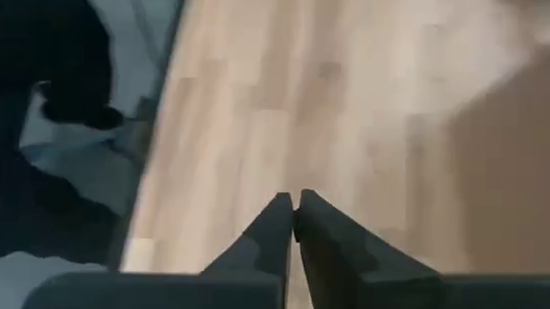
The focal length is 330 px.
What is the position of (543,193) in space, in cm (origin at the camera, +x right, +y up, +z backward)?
(34.6, -5.0, -43.4)

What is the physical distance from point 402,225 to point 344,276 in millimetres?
403

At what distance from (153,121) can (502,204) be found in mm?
483

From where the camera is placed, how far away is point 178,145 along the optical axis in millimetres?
464

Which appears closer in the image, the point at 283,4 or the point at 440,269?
the point at 440,269

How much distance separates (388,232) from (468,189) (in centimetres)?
12.1

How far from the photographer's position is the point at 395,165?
45.3 centimetres

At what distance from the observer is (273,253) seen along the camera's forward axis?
6.5 centimetres

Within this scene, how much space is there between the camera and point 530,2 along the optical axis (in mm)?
523

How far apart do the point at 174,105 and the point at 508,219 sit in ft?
1.559

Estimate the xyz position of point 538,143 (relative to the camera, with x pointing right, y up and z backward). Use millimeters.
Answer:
(359, 15, -457)

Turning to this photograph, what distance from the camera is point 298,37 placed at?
514 mm

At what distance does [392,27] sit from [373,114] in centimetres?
15.4

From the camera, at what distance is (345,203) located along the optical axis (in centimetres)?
43.9

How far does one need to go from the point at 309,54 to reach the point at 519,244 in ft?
1.224

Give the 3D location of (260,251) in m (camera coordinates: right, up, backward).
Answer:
(-0.003, -0.019, -0.065)

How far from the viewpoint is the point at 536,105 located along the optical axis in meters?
0.474

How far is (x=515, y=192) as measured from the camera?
43.5 cm

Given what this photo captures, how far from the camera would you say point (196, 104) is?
48.3 centimetres
